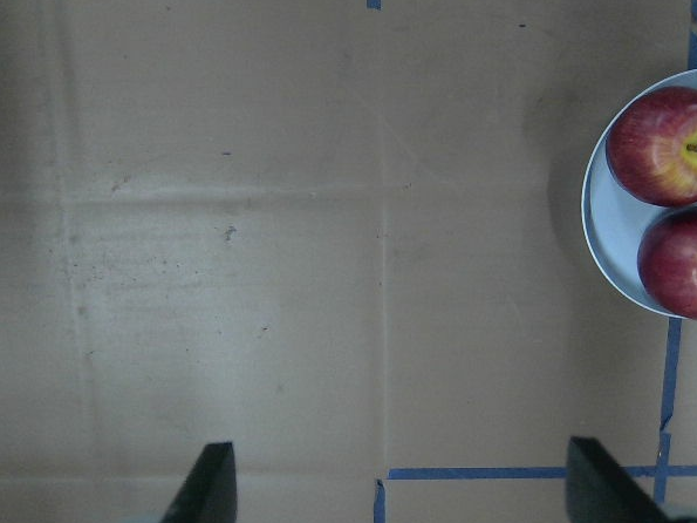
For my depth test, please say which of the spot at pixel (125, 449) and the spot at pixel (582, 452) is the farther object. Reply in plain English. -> the spot at pixel (125, 449)
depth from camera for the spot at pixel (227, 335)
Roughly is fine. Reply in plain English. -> I'd say 437 millimeters.
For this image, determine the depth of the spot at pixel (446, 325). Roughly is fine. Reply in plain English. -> That's 429 millimeters.
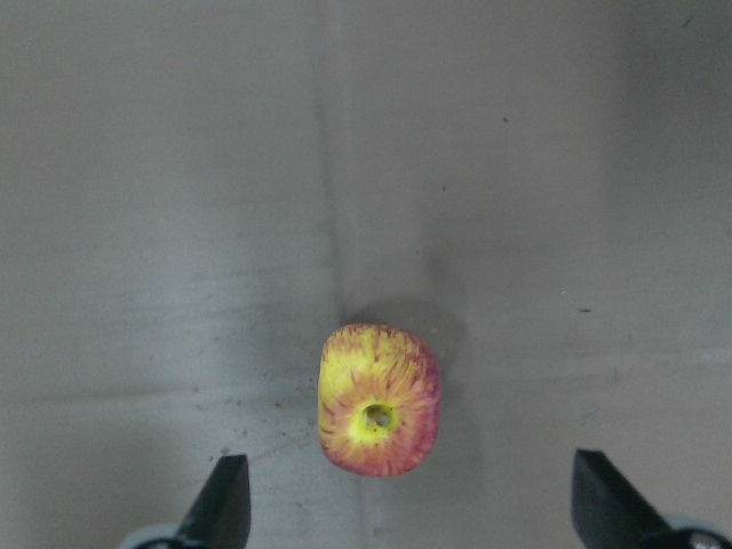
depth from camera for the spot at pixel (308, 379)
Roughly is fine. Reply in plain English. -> I'd say 297 millimeters.
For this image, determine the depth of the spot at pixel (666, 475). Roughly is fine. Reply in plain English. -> That's 298 millimeters.
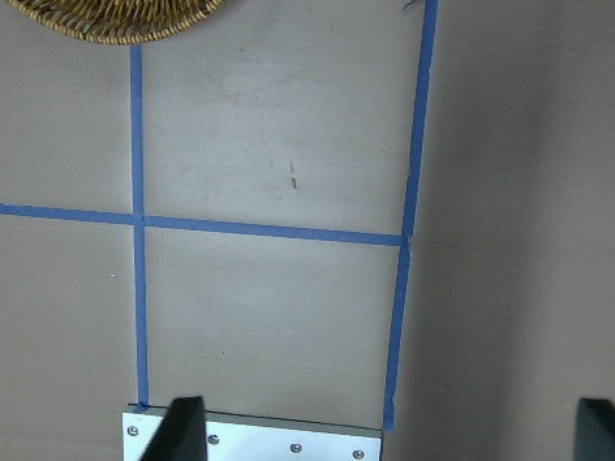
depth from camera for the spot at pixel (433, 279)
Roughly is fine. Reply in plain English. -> I'd say 506 millimeters.
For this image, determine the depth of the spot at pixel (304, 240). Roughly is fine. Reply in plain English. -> That's 508 millimeters.
